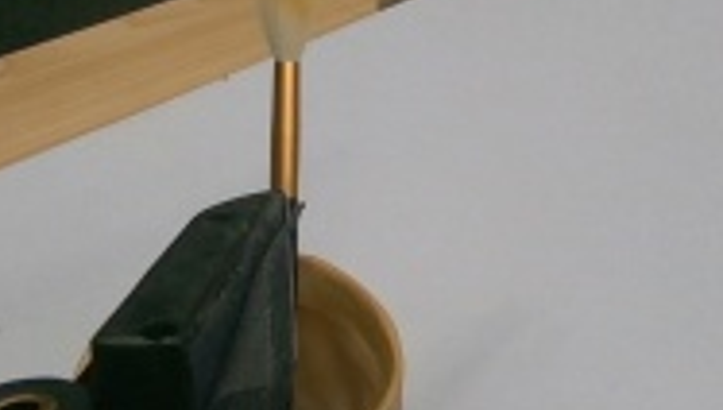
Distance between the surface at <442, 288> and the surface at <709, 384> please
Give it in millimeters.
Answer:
106
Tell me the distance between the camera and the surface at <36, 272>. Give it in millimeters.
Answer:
319
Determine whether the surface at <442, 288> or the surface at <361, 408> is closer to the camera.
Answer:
surface at <361, 408>
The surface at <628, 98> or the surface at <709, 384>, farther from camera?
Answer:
surface at <628, 98>
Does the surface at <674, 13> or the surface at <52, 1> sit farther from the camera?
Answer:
surface at <52, 1>
